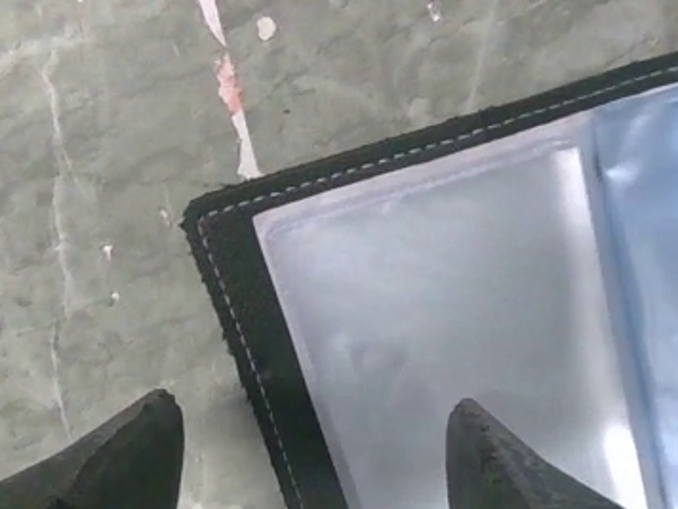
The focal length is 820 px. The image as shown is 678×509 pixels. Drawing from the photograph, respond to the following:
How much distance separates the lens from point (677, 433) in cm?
16.5

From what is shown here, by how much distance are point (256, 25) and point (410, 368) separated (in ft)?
0.235

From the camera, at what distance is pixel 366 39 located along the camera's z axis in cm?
15.4

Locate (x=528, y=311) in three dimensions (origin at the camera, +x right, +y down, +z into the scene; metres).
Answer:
(0.037, 0.011, 0.161)

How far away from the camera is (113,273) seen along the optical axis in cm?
16.3

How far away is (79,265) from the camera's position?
0.163 meters

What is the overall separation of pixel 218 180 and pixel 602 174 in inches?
2.83

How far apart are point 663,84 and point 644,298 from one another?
40 mm

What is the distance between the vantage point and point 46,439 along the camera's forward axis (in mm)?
172

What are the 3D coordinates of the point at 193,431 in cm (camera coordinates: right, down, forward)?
(-3.1, 3.8, 17.2)

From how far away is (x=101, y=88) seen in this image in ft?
0.509

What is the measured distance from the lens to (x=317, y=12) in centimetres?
15.3

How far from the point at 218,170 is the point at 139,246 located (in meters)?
0.022

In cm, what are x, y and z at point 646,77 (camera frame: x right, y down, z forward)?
(5.7, -3.2, 15.4)

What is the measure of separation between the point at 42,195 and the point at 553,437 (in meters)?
0.113

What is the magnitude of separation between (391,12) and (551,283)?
0.059 meters

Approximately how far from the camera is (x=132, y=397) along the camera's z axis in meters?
0.170

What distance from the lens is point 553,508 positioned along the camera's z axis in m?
0.090
